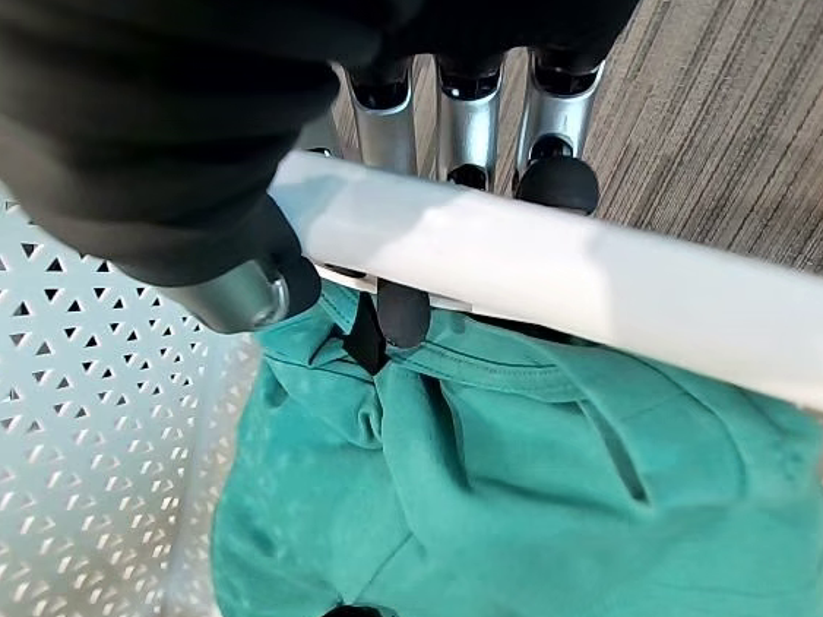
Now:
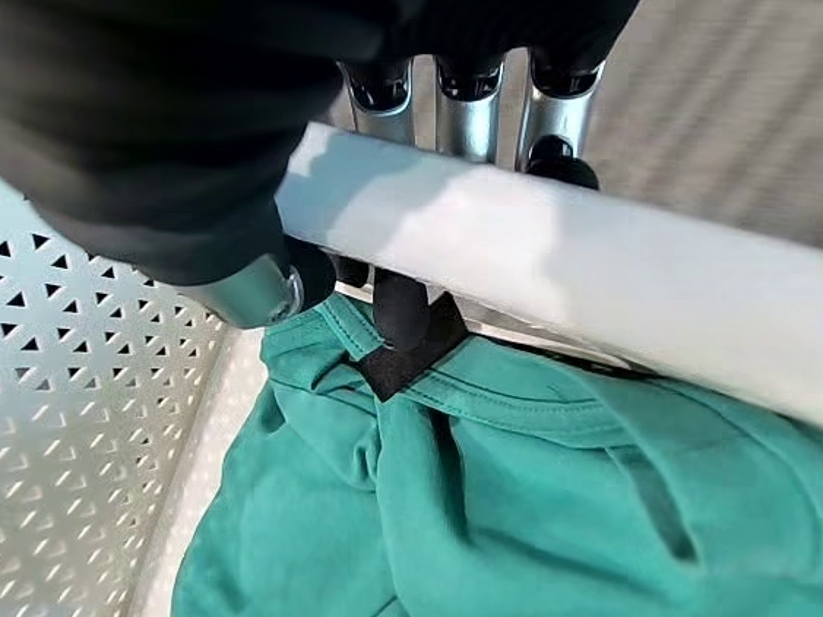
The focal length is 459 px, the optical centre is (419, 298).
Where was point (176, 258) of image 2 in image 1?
on the gripper
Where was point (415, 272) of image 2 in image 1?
moved
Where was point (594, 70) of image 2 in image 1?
on the gripper
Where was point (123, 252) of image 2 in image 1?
on the gripper
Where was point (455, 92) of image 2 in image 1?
on the gripper
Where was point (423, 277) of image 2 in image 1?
moved
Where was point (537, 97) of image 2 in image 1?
on the gripper
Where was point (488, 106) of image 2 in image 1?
on the gripper
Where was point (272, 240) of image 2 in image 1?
on the gripper
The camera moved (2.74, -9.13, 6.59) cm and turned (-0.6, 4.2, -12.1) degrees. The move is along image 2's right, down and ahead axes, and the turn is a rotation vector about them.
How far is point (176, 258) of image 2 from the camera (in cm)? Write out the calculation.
Match in image 1: it moves with the camera, so can't triangulate
Estimated depth: about 7.1 cm
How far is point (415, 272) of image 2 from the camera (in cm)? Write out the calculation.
Match in image 1: it moved, so can't triangulate
Estimated depth: about 10.5 cm
